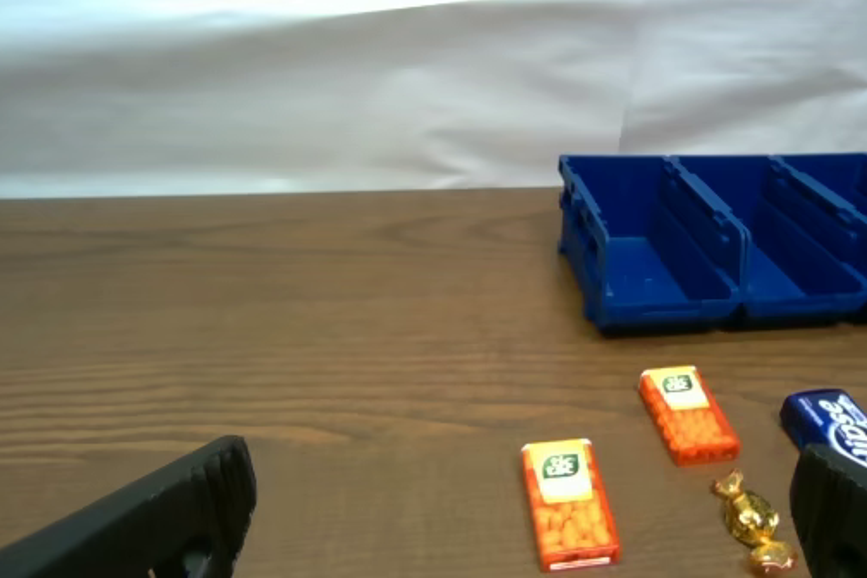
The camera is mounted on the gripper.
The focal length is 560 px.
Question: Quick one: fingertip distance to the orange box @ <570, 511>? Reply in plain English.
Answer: Straight-line range from the fingertips to the orange box @ <570, 511>: 20 centimetres.

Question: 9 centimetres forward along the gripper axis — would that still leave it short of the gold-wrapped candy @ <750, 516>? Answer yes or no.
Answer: yes

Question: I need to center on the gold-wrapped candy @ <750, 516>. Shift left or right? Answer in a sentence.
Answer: The gold-wrapped candy @ <750, 516> is positioned to the gripper's right.

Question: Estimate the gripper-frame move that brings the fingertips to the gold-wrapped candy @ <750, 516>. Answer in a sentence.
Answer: In the end effector's own frame, reaching the gold-wrapped candy @ <750, 516> takes a move of 11 centimetres right, 16 centimetres down and 13 centimetres forward.

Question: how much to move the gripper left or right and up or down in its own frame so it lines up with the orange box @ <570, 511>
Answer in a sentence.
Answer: To line the gripper up with the orange box @ <570, 511> in its own frame, it should move 2 centimetres right and 15 centimetres down.

